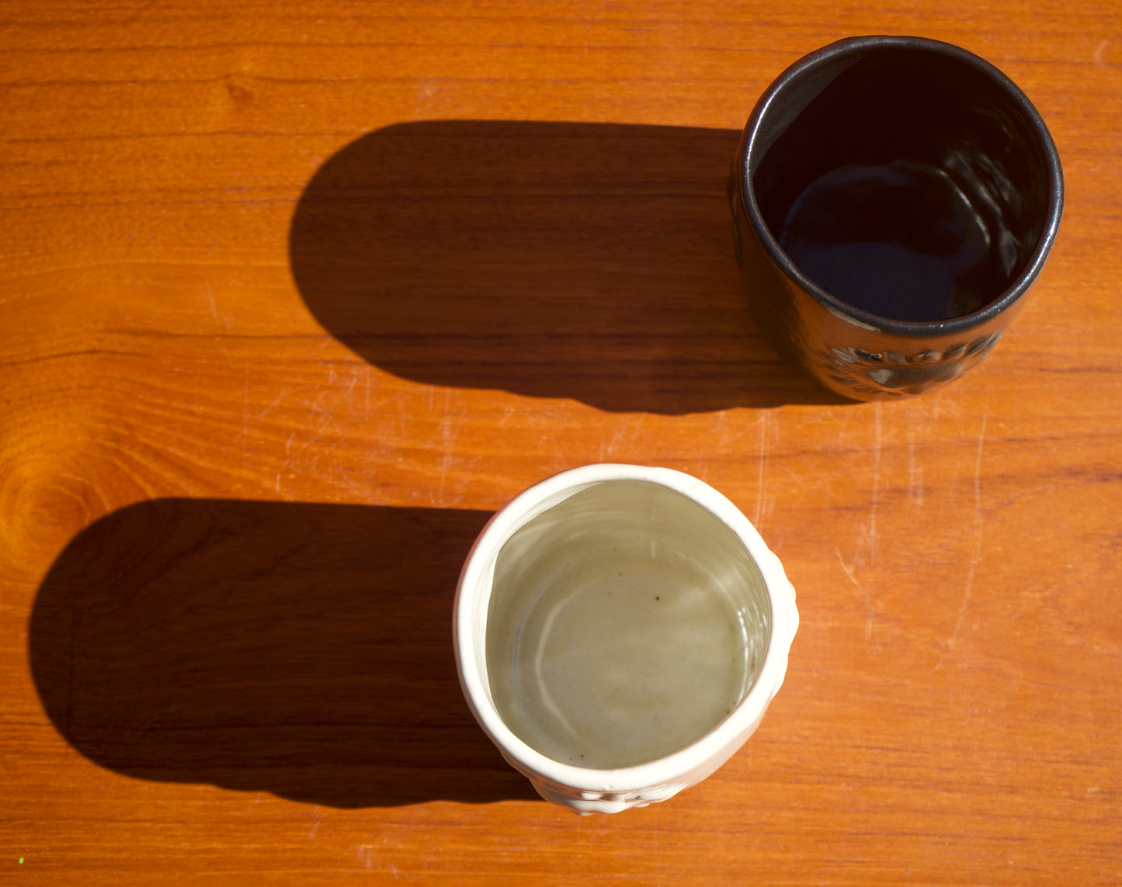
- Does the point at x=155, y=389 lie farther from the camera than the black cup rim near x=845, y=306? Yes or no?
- Yes
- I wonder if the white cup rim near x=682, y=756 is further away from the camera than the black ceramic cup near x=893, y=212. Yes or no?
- No
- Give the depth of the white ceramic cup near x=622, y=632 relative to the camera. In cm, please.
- 34.9 centimetres
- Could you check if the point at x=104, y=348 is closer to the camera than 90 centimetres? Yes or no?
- Yes
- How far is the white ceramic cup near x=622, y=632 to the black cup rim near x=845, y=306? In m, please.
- 0.106 metres
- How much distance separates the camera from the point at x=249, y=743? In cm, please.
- 35.6 centimetres
